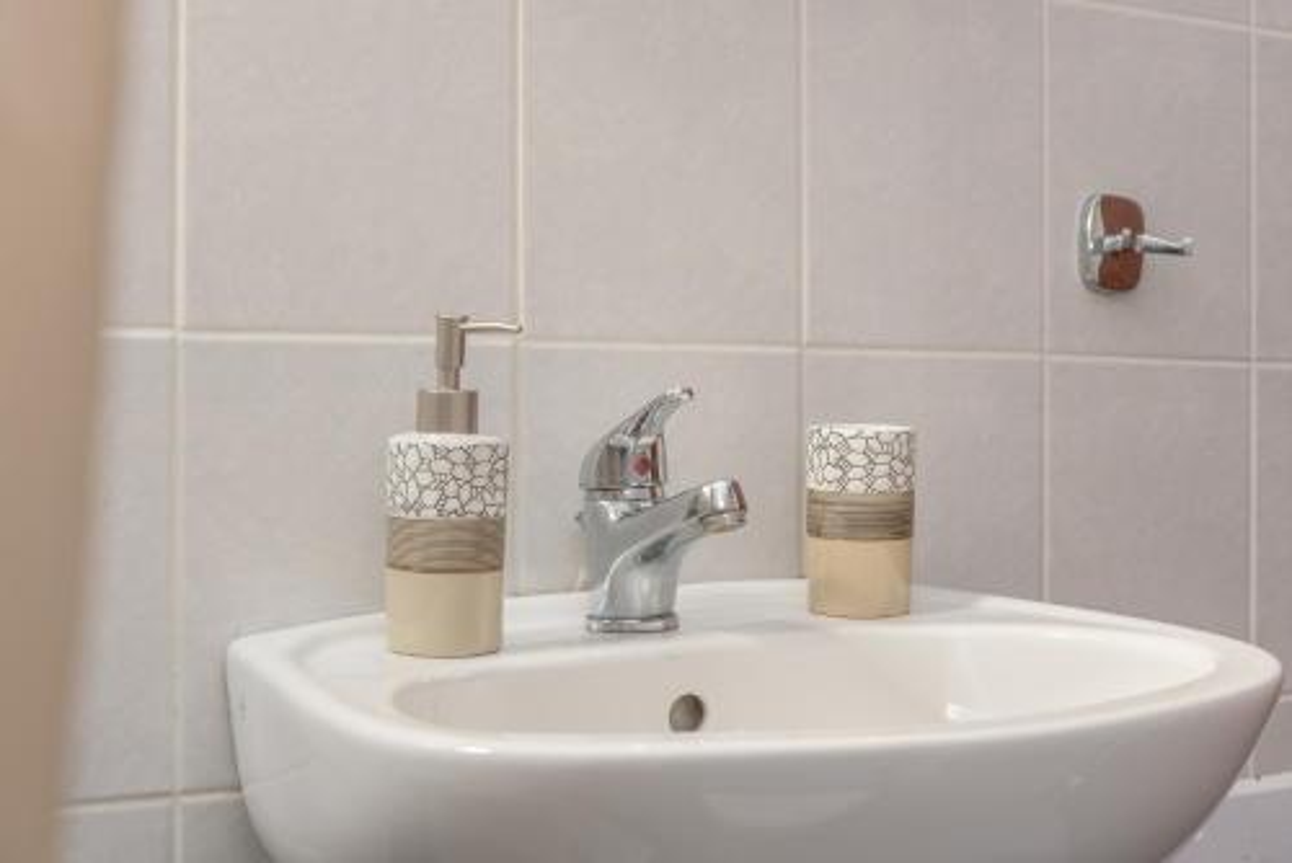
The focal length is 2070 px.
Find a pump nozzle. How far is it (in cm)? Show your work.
Location: (450, 375)
Edge pixels: (437, 430), (468, 319)
Apparent span = sqrt((468 - 437)**2 + (430 - 319)**2) = 115 px
Real span ~ 6.3 cm
Depth = focal length * real span / apparent span = 2070 * 6.3 / 115 = 113.4 cm
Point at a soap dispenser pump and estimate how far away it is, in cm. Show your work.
Location: (445, 515)
Edge pixels: (440, 657), (456, 316)
Apparent span = sqrt((456 - 440)**2 + (657 - 316)**2) = 341 px
Real span ~ 18.0 cm
Depth = focal length * real span / apparent span = 2070 * 18.0 / 341 = 109.3 cm
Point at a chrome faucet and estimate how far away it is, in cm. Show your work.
Location: (644, 523)
Edge pixels: (629, 631), (662, 394)
Apparent span = sqrt((662 - 629)**2 + (631 - 394)**2) = 239 px
Real span ~ 13.8 cm
Depth = focal length * real span / apparent span = 2070 * 13.8 / 239 = 119.5 cm
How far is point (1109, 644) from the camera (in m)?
1.164
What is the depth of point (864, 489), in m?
1.225
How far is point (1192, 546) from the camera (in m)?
1.504
